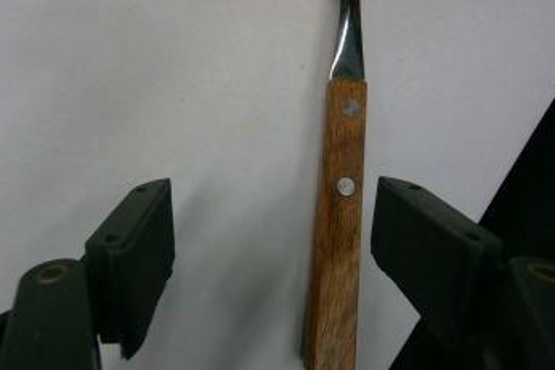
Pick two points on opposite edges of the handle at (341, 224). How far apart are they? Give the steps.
Real size ≈ 1.4 cm
Edges: (317, 223), (360, 226)
Size in the image = sqrt((360 - 317)^2 + (226 - 223)^2) = 43 px
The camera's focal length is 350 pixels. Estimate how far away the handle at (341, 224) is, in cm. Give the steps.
Distance = focal length * real size / size in the image = 350 * 1.4 / 43 = 11.4 cm
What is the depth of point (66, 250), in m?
0.115
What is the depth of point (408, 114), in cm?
13.4
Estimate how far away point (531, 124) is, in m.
0.138
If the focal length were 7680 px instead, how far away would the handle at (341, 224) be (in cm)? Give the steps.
Distance = focal length * real size / size in the image = 7680 * 1.4 / 43 = 250.0 cm
